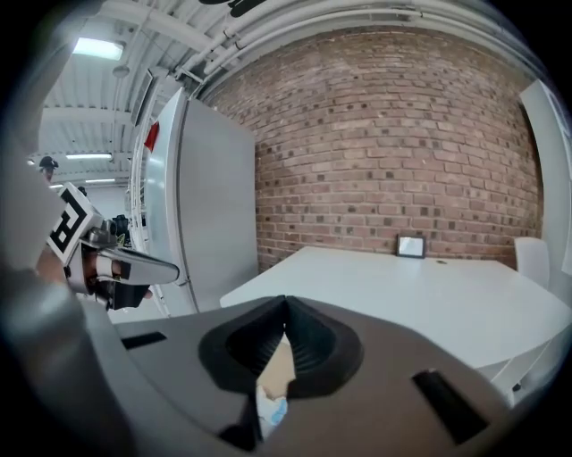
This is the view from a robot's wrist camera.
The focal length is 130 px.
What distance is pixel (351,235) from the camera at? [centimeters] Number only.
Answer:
70.6
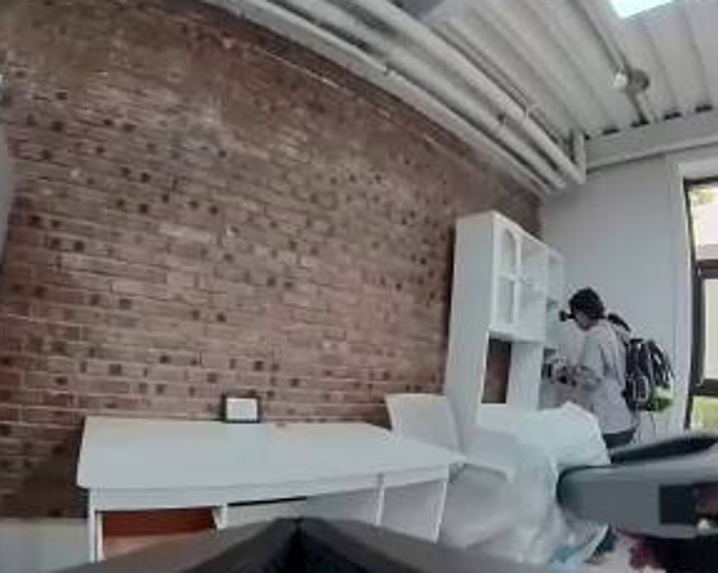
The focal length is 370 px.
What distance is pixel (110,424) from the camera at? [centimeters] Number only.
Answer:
99.4
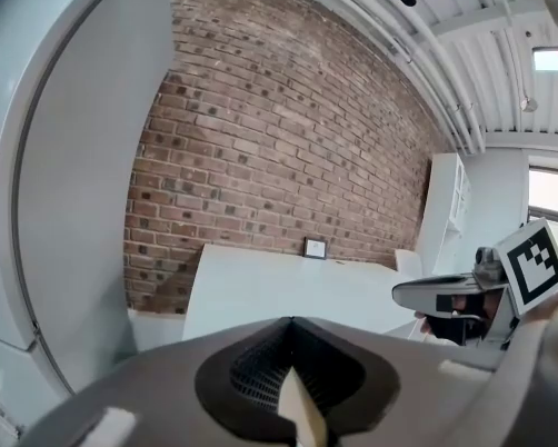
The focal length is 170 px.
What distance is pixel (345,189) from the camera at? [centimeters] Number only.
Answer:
99.9
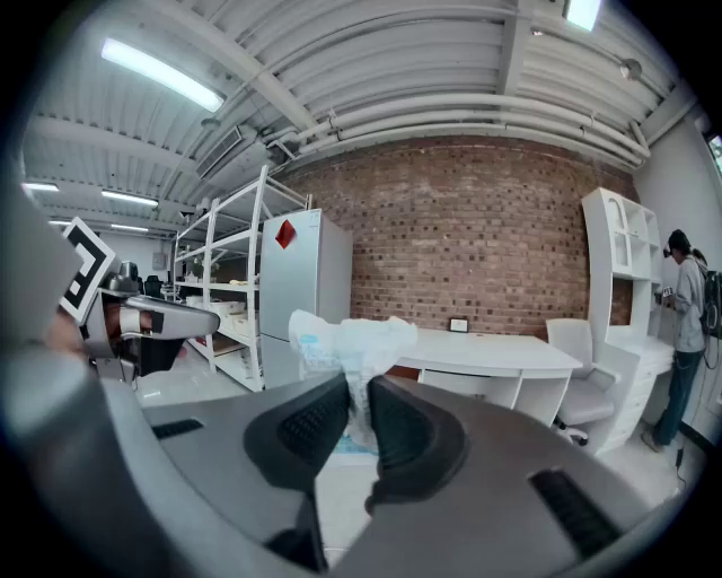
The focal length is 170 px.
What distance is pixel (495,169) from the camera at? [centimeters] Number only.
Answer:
109.9
